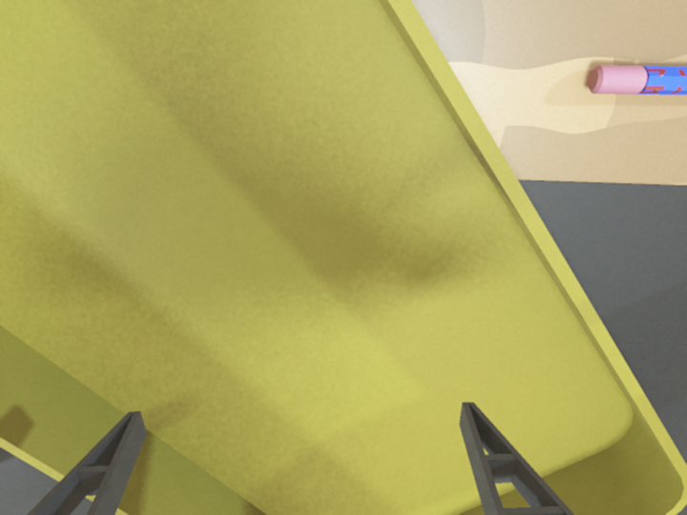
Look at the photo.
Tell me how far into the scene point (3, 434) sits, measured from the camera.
6.3 in

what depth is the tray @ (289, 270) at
6.8 in

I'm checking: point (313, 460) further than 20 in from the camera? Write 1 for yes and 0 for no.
0

